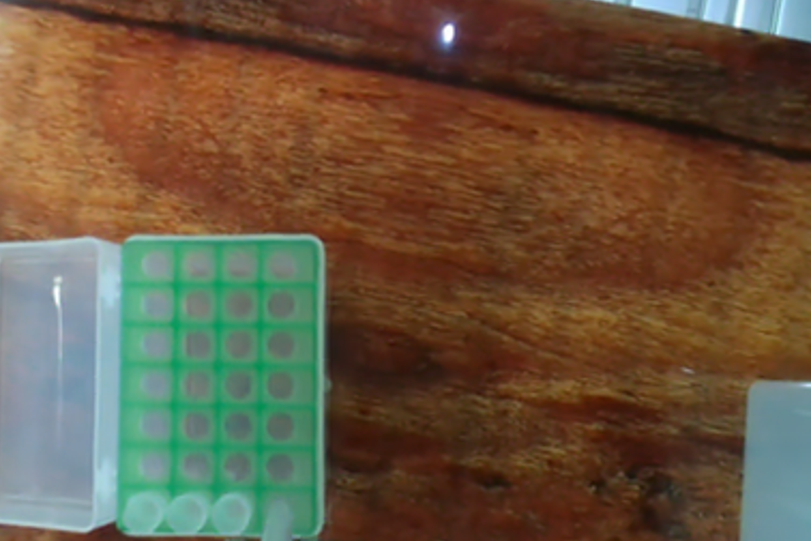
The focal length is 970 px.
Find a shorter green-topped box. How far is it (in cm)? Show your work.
Position in the image: (224, 295)
Endpoints: (122, 385), (323, 387)
Apparent size = sqrt((323 - 122)**2 + (387 - 385)**2) = 201 px
Actual size ~ 8.4 cm
Distance = focal length * actual size / apparent size = 970 * 8.4 / 201 = 40.5 cm
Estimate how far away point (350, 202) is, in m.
0.54
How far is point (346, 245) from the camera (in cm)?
53.7
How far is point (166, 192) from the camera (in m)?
0.54
